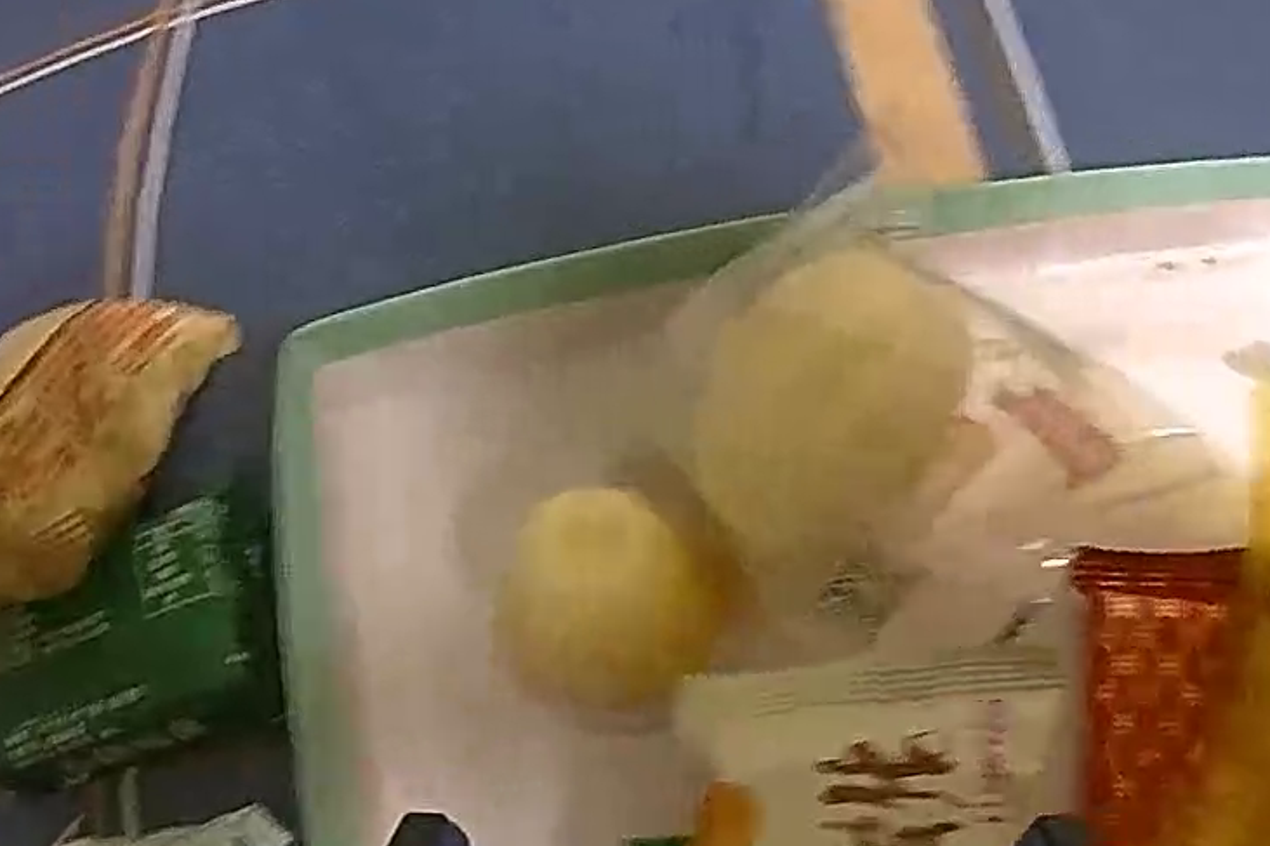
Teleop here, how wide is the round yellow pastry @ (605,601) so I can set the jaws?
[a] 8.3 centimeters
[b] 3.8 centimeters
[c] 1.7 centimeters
[b]
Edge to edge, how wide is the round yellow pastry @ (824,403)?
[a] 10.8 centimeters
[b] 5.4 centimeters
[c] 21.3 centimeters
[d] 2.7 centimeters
[b]
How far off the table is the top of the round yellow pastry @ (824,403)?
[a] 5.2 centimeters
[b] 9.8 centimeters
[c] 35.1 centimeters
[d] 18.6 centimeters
[a]
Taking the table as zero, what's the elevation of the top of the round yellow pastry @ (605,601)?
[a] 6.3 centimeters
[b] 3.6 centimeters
[b]
